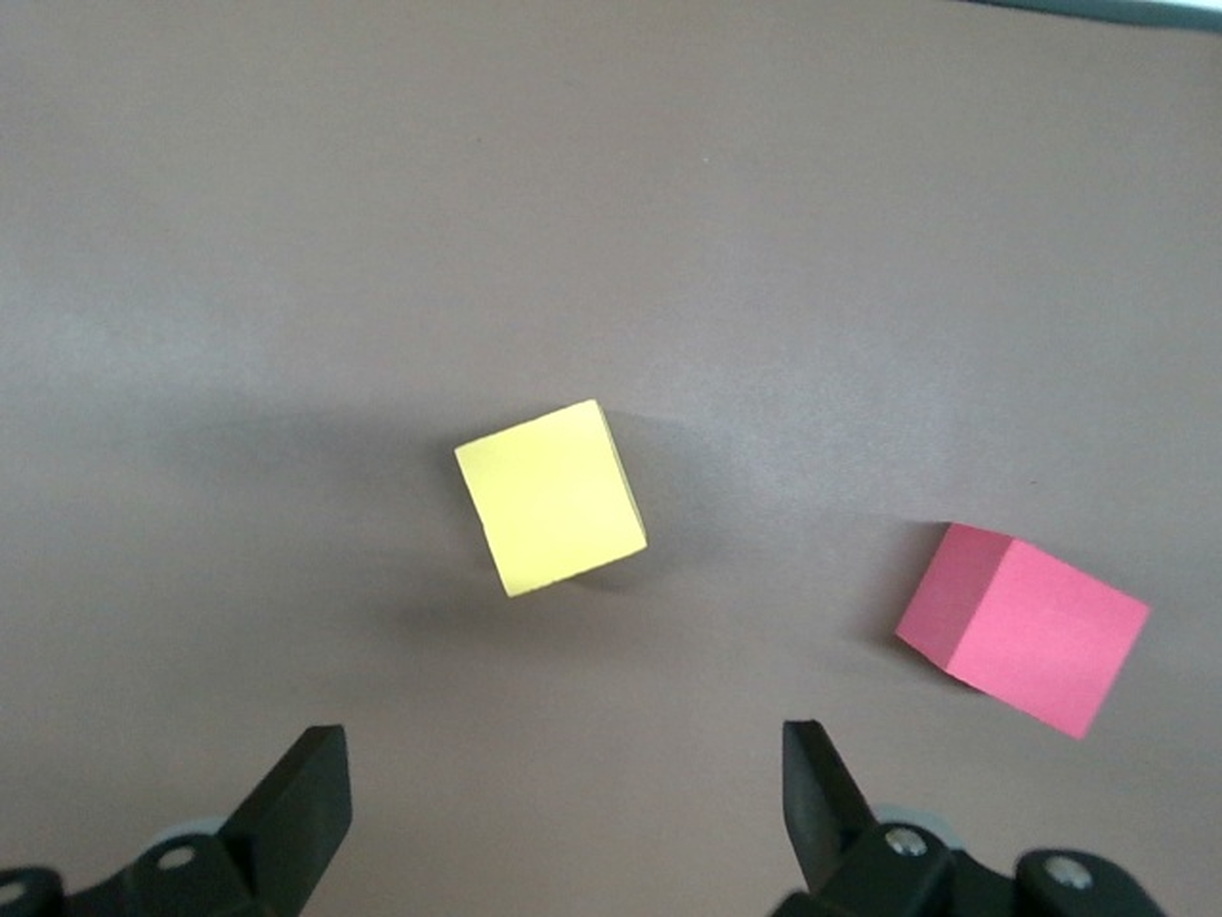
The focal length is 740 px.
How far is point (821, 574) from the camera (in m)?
0.345
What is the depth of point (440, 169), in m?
0.348
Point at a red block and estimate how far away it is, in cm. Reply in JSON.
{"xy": [1022, 627], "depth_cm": 28.5}
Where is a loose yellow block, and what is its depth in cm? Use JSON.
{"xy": [550, 497], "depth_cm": 28.9}
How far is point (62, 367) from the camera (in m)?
0.354
